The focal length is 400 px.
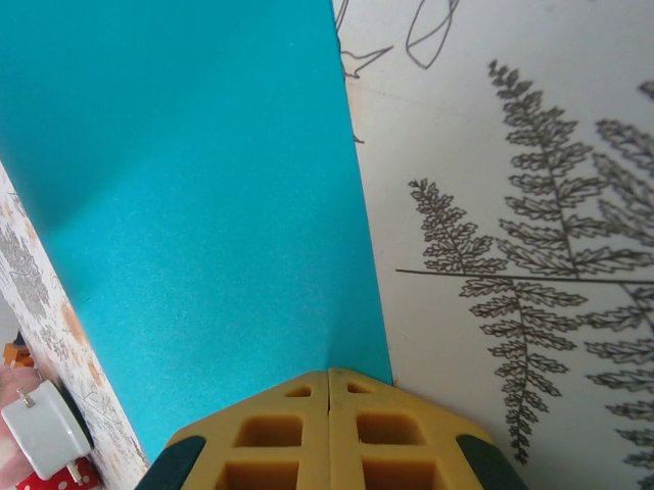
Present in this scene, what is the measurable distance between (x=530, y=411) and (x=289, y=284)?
51 mm

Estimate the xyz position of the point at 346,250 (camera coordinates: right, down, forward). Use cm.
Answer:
(0.4, 0.1, 7.6)

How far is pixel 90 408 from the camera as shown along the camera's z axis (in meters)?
0.340

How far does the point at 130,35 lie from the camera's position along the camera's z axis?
9.5 cm

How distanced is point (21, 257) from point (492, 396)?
37.4 cm

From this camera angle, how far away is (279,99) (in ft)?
0.242

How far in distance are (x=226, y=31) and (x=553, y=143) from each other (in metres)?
0.061

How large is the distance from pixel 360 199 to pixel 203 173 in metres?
0.044

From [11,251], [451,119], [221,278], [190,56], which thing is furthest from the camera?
[11,251]

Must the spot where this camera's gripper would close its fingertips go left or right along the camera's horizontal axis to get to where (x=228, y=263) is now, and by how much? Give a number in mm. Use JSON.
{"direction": "left", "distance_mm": 26}

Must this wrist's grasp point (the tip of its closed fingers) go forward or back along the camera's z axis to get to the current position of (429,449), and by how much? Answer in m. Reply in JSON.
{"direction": "back", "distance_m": 0.033}

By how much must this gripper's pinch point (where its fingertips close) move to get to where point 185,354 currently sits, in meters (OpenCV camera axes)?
(-0.047, 0.002, 0.037)

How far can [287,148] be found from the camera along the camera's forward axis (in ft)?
0.251

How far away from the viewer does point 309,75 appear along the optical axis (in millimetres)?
68

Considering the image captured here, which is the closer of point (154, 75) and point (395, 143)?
point (395, 143)

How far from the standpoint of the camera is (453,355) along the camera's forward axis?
0.069 metres

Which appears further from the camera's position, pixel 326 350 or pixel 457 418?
pixel 326 350

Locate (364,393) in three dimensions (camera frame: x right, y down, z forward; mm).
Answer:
(7, 30, 80)

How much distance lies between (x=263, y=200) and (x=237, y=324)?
0.039 metres

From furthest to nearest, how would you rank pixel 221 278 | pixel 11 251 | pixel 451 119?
pixel 11 251
pixel 221 278
pixel 451 119

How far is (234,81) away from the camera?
79 millimetres

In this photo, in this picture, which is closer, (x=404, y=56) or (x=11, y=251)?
(x=404, y=56)

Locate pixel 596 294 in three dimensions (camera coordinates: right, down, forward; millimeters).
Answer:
(34, 6, 51)

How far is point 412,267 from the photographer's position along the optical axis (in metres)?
0.068

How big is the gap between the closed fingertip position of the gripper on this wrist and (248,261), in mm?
36

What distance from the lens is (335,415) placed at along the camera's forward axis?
0.230 ft

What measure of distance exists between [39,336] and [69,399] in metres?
0.071
